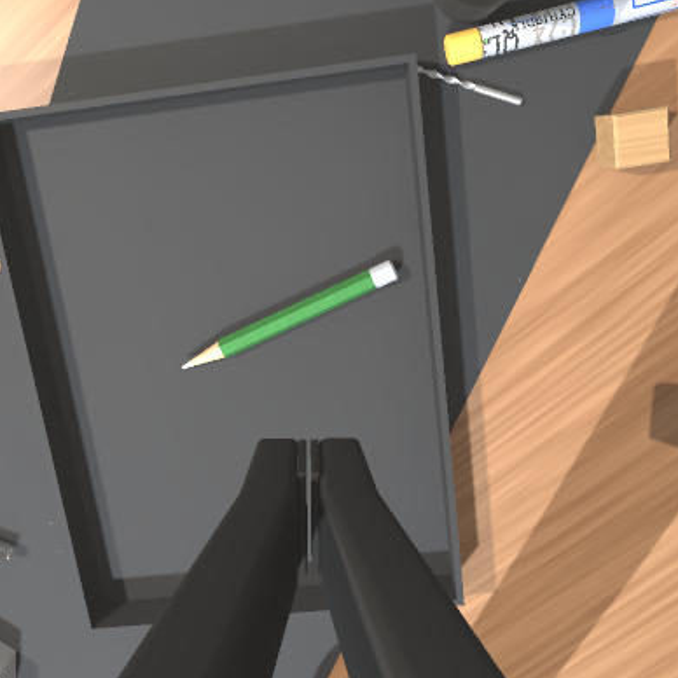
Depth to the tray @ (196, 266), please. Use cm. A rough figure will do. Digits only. 33
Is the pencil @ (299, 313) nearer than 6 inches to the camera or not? Nope.
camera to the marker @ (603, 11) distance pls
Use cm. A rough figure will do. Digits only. 28
